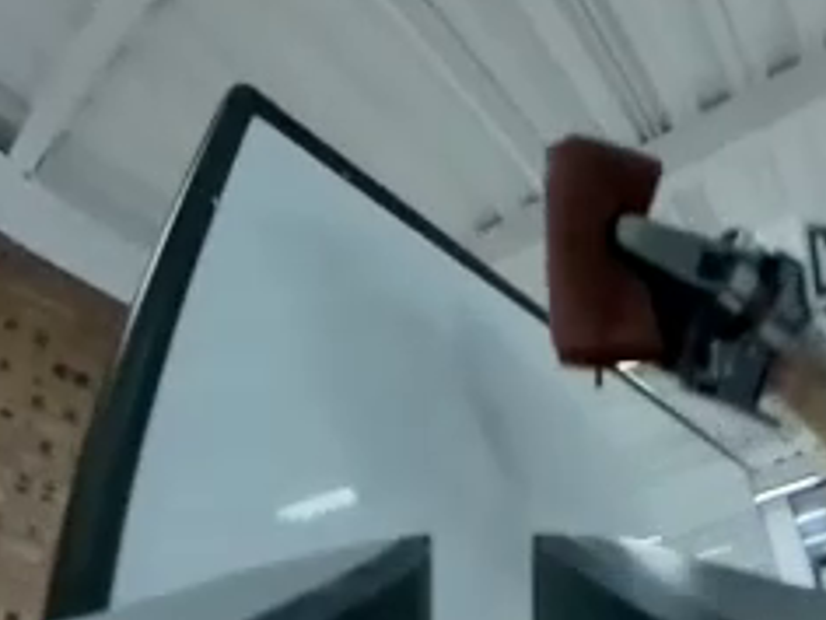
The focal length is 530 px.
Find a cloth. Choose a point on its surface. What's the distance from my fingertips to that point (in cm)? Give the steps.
Where the fingertips would meet: at (504, 534), depth ≈ 11.0 cm
Cloth: at (600, 246), depth ≈ 33.6 cm
Forward = object depth − fingertip depth = 33.6 − 11.0 = 22.6 cm
Right of the fingertips ≈ 7.7 cm
Down from the fingertips ≈ -8.1 cm
Straight-line distance = √(forward² + right² + down²) = √(22.6² + 7.7² + (-8.1)²) = 25.2 cm
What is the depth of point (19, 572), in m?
0.954
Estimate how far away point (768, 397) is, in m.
0.328
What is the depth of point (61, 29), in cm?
129.2
